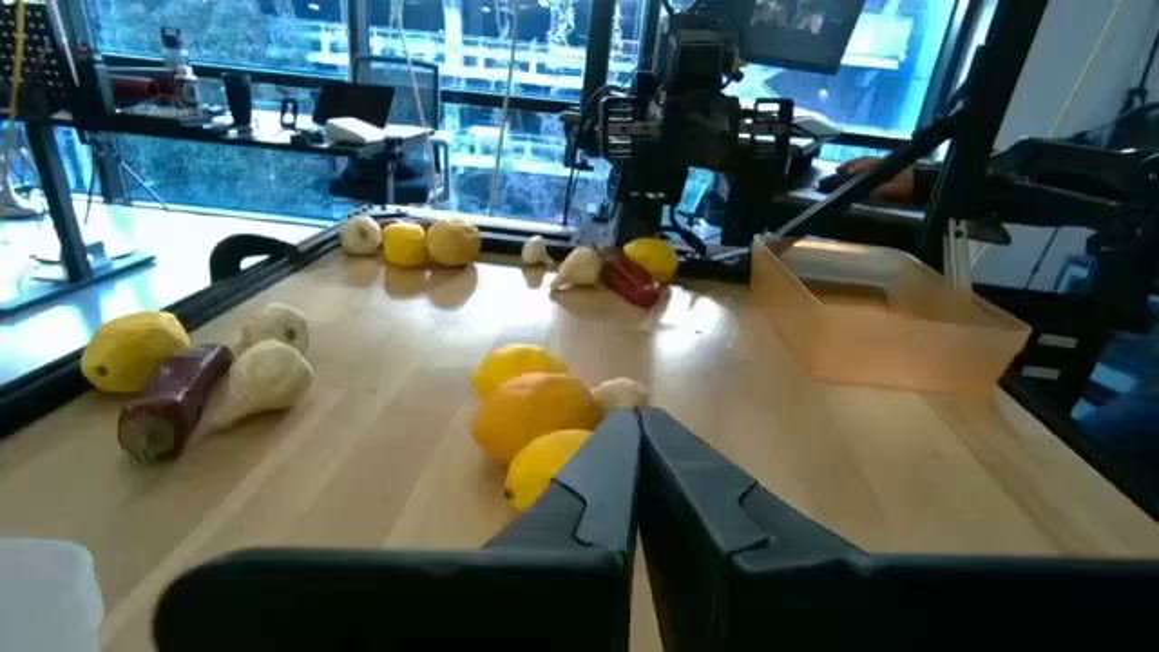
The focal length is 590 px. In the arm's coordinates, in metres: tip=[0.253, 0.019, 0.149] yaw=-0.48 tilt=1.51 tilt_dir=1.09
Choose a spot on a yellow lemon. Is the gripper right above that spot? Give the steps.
Yellow lemon: pixel (549, 451)
Going straight down, the gripper lands: below the picture
Offset right in the picture ~ -0.018 m
Offset up in the picture ~ 0.167 m
Picture right, in the arm's axes = (cos(yaw), sin(yaw)) = (cos(-0.48), sin(-0.48)) = (0.887, -0.462)
Picture up, in the arm's axes = (-sin(yaw), cos(yaw)) = (0.462, 0.887)
Move = offset right * picture right + offset up * picture up = -0.018 * (0.887, -0.462) + 0.167 * (0.462, 0.887) = (0.061, 0.156) m
New position = tip + move = (0.253, 0.019) + (0.061, 0.156) = (0.314, 0.175) m
Length of the move = sqrt(0.061**2 + 0.156**2) = 0.168 m
Lined up (within 0.02 m)? 0.168 >= 0.02, so no
